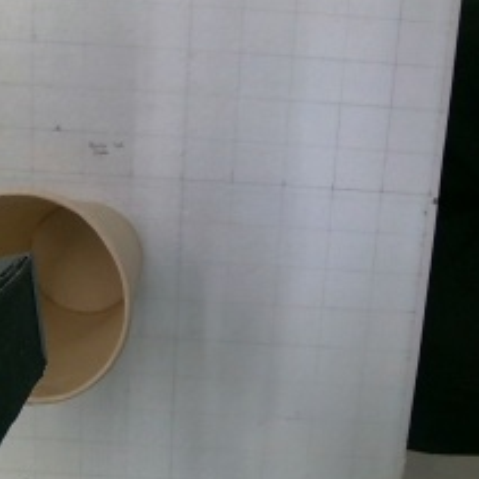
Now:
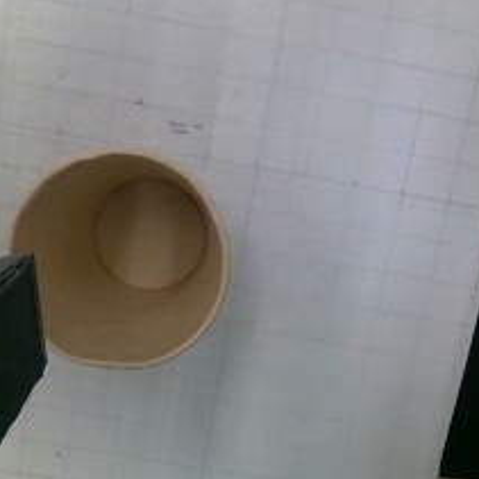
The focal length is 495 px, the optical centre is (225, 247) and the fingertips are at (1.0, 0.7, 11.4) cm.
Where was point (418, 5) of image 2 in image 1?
out of view
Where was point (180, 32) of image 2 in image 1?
[88, 54]
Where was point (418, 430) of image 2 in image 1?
[379, 420]
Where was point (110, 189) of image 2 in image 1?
[37, 219]
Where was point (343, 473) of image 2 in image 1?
[310, 471]
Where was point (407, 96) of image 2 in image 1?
[325, 89]
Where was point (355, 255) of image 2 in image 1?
[293, 255]
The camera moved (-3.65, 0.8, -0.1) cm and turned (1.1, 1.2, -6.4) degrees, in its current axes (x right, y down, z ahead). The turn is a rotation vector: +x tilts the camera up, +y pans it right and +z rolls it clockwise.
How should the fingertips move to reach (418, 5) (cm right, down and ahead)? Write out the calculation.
In image 1: out of view, so can't triangulate
Depth by eye ≈ 22.5 cm
Right of the camera ≈ 8.9 cm
Down from the camera ≈ -11.1 cm
Offset = (right, down, depth) - fingertips = (8.9, -11.1, 22.5) - (1.0, 0.7, 11.4) = (7.9, -11.8, 11.1) cm
Between the fingers? no
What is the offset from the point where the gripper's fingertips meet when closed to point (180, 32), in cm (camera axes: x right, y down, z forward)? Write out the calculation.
In image 1: (88, 54)
Lens distortion: small
Corrected for the turn = (88, 54) rotated by (-1.1, -1.2, 6.4) degrees = (100, 49)
Shift in x = 100 - 180 = -80 px
Pixels from centre = 100 - 225 = -125 px
Depth = (focal length × move right - pixels from centre × move ahead) / shift = (495 × (-3.65) - (-125) × (-0.1)) / (-80) = (-1806.75 - 12.5) / (-80) = -1819.25 / (-80) = 22.7 cm
Right of the camera = (x - centre x) × depth / focal length = (180 - 225) × 22.7 / 495 = -2.1 cm
Down from the camera = (y - centre y) × depth / focal length = (32 - 247) × 22.7 / 495 = -9.9 cm
Offset = (right, down, depth) - fingertips = (-2.1, -9.9, 22.7) - (1.0, 0.7, 11.4) = (-3.1, -10.6, 11.3) cm
Between the fingers? no
